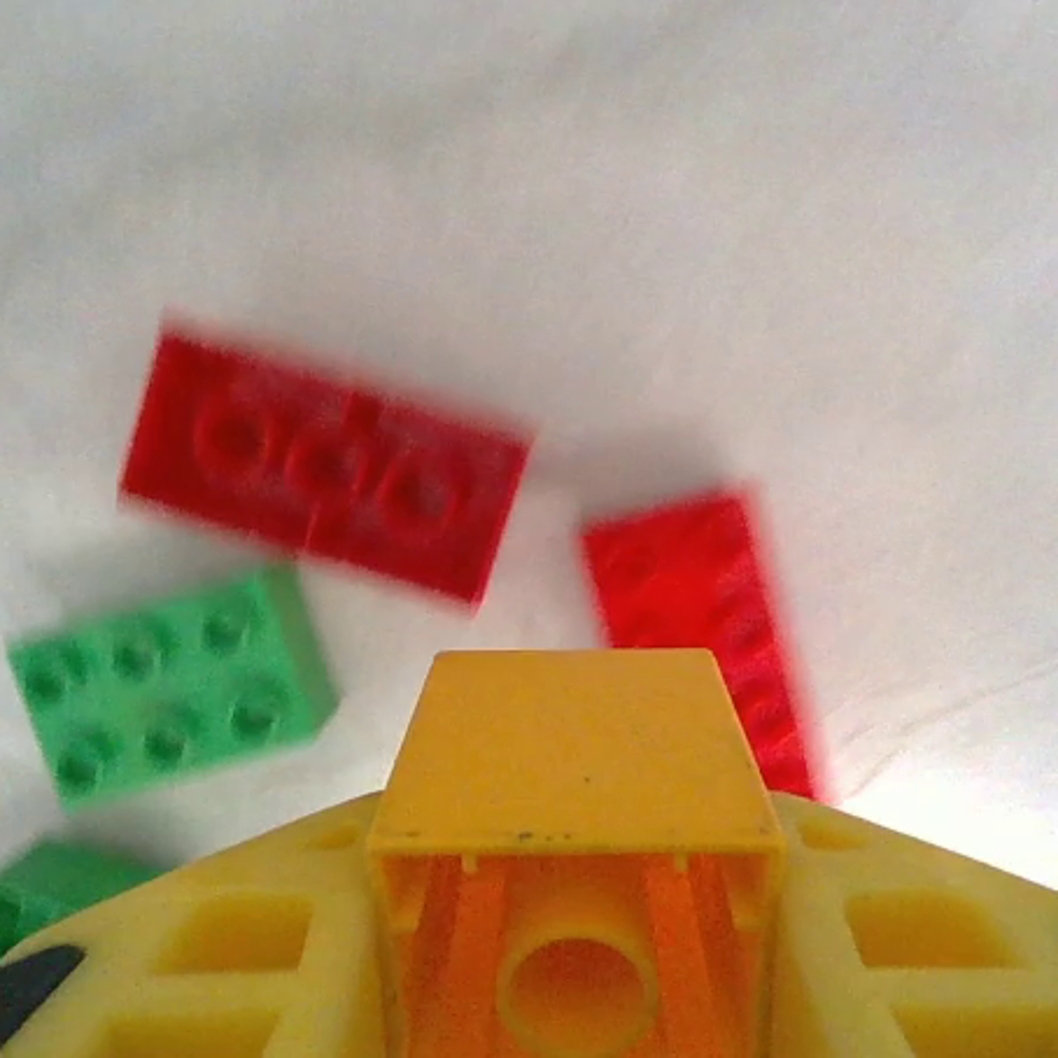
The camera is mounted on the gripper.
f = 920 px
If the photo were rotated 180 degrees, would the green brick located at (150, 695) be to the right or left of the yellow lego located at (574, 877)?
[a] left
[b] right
b
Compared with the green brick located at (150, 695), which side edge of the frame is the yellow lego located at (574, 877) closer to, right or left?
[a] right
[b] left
a
